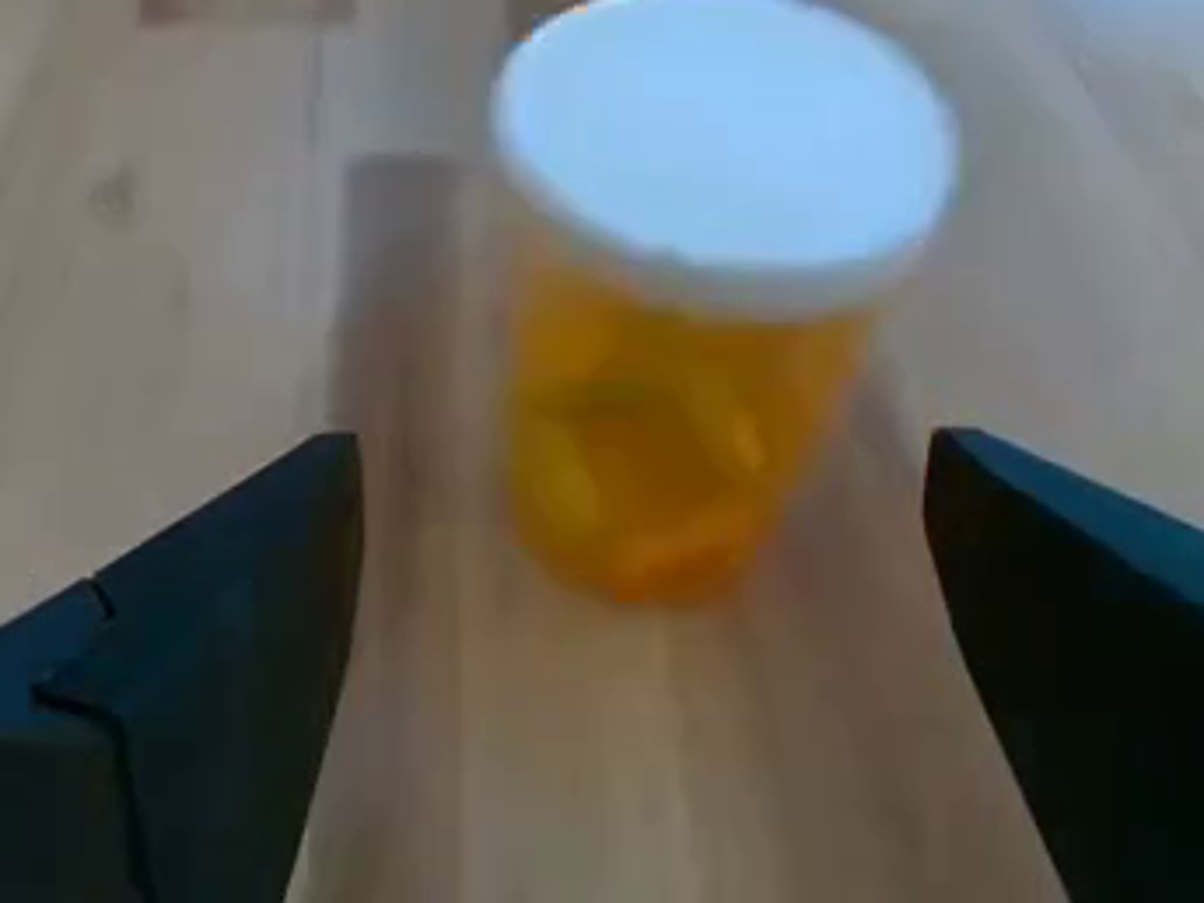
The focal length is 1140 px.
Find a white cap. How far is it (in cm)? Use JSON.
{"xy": [722, 127], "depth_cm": 11.4}
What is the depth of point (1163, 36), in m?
0.247
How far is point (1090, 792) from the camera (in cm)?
8.0
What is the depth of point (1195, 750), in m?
0.069
